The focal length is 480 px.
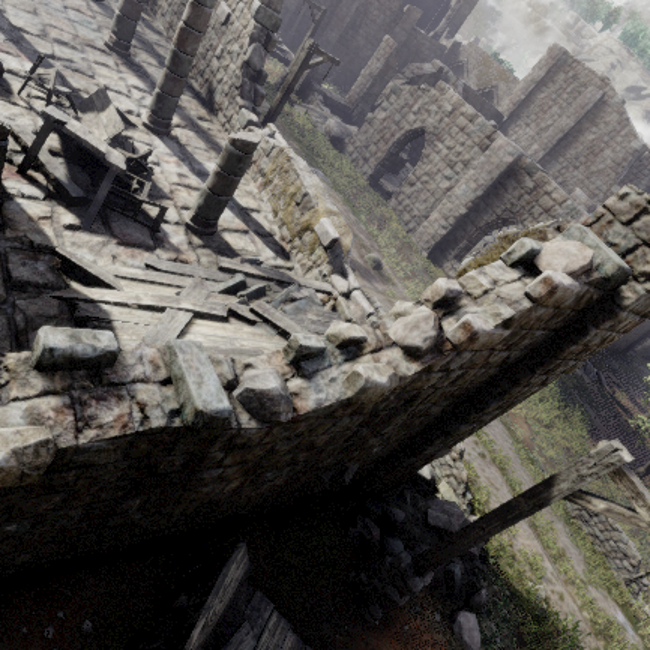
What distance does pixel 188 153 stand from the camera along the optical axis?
11.9 meters

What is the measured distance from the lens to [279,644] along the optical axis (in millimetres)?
5878

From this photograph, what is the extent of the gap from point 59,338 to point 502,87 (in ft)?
151

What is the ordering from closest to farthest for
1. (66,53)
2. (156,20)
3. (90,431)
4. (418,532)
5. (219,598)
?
1. (90,431)
2. (219,598)
3. (418,532)
4. (66,53)
5. (156,20)

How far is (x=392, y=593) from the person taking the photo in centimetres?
741

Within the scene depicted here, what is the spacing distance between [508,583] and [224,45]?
15.8 metres

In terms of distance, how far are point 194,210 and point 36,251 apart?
3.29m

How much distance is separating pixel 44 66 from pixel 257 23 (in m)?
5.57

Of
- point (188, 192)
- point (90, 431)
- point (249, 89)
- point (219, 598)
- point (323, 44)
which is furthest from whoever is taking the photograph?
point (323, 44)

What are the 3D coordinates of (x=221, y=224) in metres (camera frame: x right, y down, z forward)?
(-2.29, -2.21, 10.63)

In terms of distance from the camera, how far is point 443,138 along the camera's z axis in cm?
2269

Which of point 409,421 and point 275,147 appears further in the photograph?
point 275,147

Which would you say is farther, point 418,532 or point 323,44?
point 323,44

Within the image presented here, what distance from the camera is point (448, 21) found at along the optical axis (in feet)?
153

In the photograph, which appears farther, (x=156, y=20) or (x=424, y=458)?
(x=156, y=20)

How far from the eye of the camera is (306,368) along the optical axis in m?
5.11

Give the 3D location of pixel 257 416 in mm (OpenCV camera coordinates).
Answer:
(-660, 894, 4645)

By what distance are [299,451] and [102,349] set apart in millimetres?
2931

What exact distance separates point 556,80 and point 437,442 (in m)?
40.5

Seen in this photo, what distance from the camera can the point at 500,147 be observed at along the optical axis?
66.9 ft

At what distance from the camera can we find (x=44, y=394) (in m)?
3.46

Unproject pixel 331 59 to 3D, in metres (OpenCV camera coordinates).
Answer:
(0.19, -8.93, 16.37)

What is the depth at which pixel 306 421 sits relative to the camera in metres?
5.10
